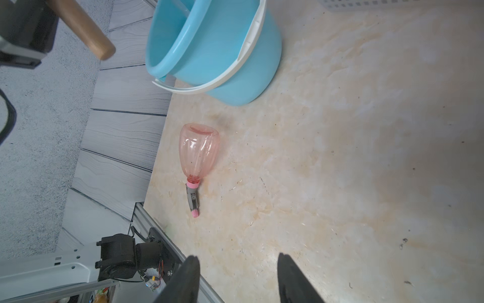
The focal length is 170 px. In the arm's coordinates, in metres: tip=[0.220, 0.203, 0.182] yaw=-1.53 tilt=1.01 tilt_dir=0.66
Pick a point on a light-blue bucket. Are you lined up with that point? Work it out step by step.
Light-blue bucket: pixel (209, 38)
Spot straight below the gripper: (331, 236)
Error right in the image ≈ -0.066 m
Error up in the image ≈ 0.220 m
Image right, in the arm's axes = (cos(yaw), sin(yaw)) = (cos(-1.53), sin(-1.53)) = (0.041, -0.999)
Image up, in the arm's axes = (-sin(yaw), cos(yaw)) = (0.999, 0.041)
Move = error right × image right + error up × image up = -0.066 × (0.041, -0.999) + 0.220 × (0.999, 0.041) = (0.217, 0.075) m
Target = tip + move = (0.220, 0.203) + (0.217, 0.075) = (0.437, 0.278) m
Distance to move = √(0.217² + 0.075²) = 0.230 m
Lined up (within 0.02 m)? 0.230 ≥ 0.02, so no
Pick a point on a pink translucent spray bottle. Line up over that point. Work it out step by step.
Pink translucent spray bottle: pixel (199, 143)
Spot straight below the gripper: (331, 236)
Error right in the image ≈ -0.199 m
Error up in the image ≈ 0.149 m
Image right, in the arm's axes = (cos(yaw), sin(yaw)) = (cos(-1.53), sin(-1.53)) = (0.041, -0.999)
Image up, in the arm's axes = (-sin(yaw), cos(yaw)) = (0.999, 0.041)
Move = error right × image right + error up × image up = -0.199 × (0.041, -0.999) + 0.149 × (0.999, 0.041) = (0.141, 0.205) m
Target = tip + move = (0.220, 0.203) + (0.141, 0.205) = (0.361, 0.408) m
Distance to move = √(0.141² + 0.205²) = 0.249 m
Lined up already (within 0.02 m)? 0.249 ≥ 0.02, so no
